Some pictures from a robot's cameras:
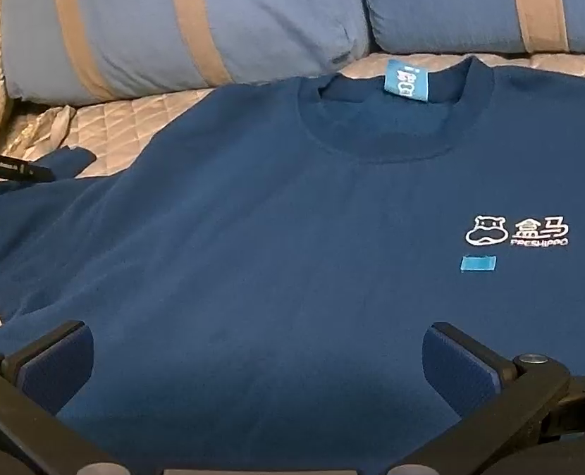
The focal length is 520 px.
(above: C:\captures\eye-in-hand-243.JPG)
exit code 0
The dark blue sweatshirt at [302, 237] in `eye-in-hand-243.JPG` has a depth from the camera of 35.5 cm.
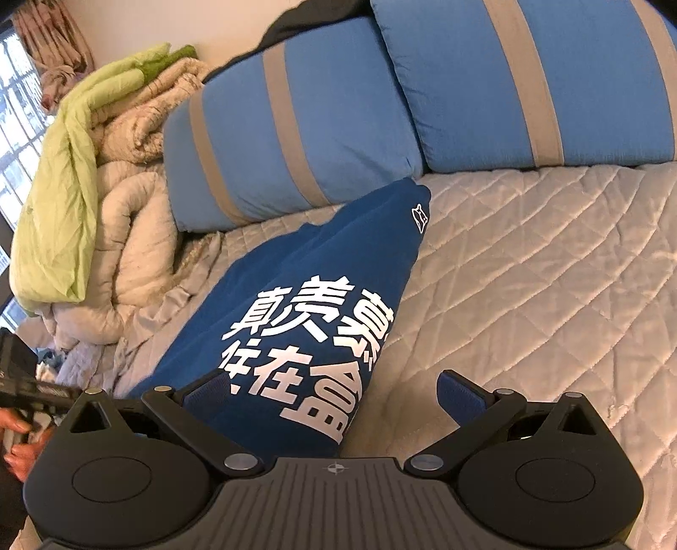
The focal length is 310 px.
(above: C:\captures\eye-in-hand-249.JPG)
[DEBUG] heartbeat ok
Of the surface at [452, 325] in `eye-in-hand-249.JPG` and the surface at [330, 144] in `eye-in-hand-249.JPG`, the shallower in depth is the surface at [452, 325] in `eye-in-hand-249.JPG`.
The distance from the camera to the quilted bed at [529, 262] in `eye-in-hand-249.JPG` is 25.9 cm.
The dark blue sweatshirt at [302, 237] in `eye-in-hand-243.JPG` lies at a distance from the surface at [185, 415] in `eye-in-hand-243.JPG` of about 14.5 cm.
